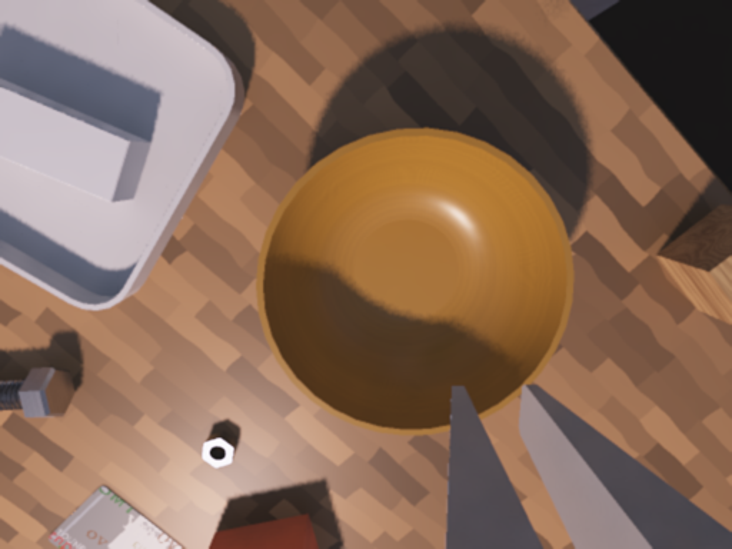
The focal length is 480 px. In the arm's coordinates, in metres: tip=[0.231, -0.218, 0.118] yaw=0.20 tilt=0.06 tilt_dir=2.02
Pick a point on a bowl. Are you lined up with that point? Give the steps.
Bowl: pixel (413, 280)
Where the gripper would land: (427, 285)
Error right in the picture ~ -0.007 m
Error up in the picture ~ 0.002 m
Picture right, in the arm's axes = (cos(yaw), sin(yaw)) = (cos(0.20), sin(0.20)) = (0.980, 0.199)
Picture up, in the arm's axes = (-sin(yaw), cos(yaw)) = (-0.199, 0.980)
Move = error right * picture right + error up * picture up = -0.007 * (0.980, 0.199) + 0.002 * (-0.199, 0.980) = (-0.007, 0.001) m
New position = tip + move = (0.231, -0.218) + (-0.007, 0.001) = (0.224, -0.217) m
Distance to move = sqrt((-0.007)**2 + 0.001**2) = 0.007 m
Lined up (within 0.02 m)? 0.007 < 0.02, so yes
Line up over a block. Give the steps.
Block: pixel (69, 145)
Where the gripper would land: (427, 285)
Error right in the picture ~ -0.164 m
Error up in the picture ~ 0.072 m
Picture right, in the arm's axes = (cos(yaw), sin(yaw)) = (cos(0.20), sin(0.20)) = (0.980, 0.199)
Picture up, in the arm's axes = (-sin(yaw), cos(yaw)) = (-0.199, 0.980)
Move = error right * picture right + error up * picture up = -0.164 * (0.980, 0.199) + 0.072 * (-0.199, 0.980) = (-0.175, 0.038) m
New position = tip + move = (0.231, -0.218) + (-0.175, 0.038) = (0.056, -0.180) m
Distance to move = sqrt((-0.175)**2 + 0.038**2) = 0.179 m
Lined up before moving (within 0.02 m)? 0.179 >= 0.02, so no
